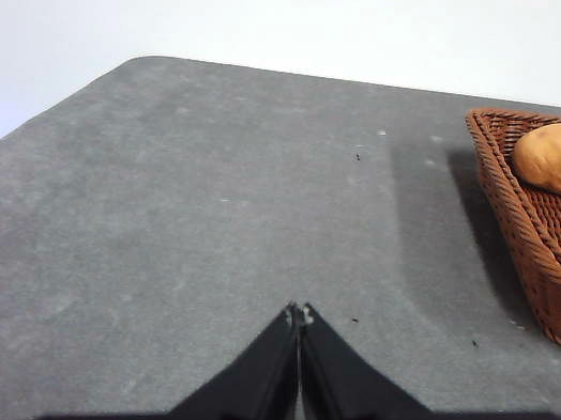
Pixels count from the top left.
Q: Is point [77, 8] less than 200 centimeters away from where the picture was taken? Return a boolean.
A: true
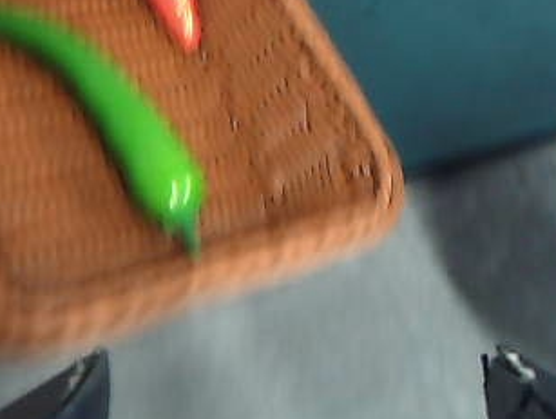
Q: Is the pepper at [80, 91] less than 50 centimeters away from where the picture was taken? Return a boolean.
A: true
